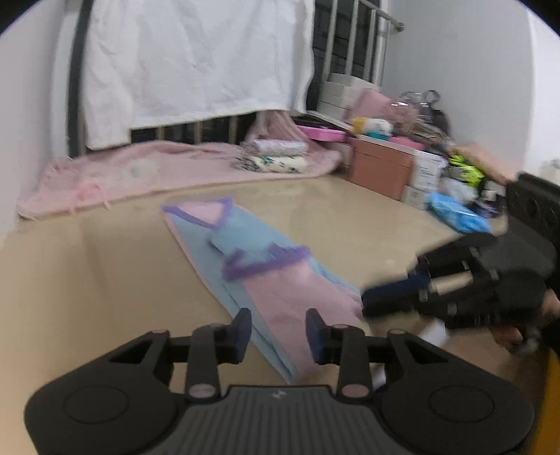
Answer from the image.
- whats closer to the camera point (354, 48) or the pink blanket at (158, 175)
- the pink blanket at (158, 175)
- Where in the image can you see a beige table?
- (105, 280)
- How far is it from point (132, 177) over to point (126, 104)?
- 10.5in
